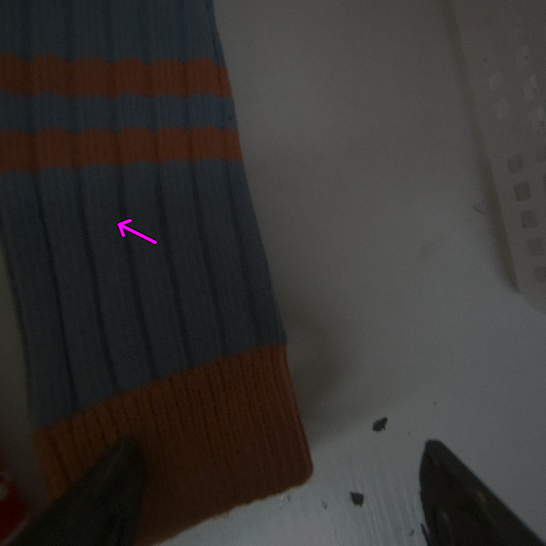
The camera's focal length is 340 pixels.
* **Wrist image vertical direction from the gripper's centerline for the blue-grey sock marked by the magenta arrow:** up
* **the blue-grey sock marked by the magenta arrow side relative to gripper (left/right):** left
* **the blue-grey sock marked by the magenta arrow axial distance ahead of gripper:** 28 millimeters
